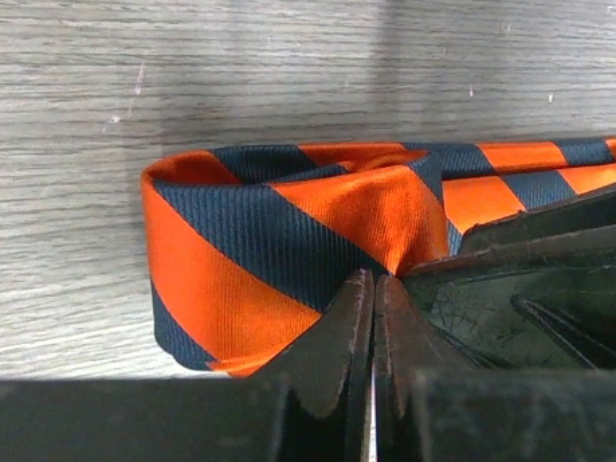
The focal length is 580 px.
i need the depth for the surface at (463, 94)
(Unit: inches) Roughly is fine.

7

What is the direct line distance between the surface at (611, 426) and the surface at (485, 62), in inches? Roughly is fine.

7

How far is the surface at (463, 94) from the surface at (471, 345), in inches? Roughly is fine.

3

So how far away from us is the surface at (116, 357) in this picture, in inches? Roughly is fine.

7

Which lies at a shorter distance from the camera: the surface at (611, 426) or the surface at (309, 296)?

surface at (611, 426)

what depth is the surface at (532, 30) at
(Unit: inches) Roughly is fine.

7

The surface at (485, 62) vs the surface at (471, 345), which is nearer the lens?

surface at (471, 345)

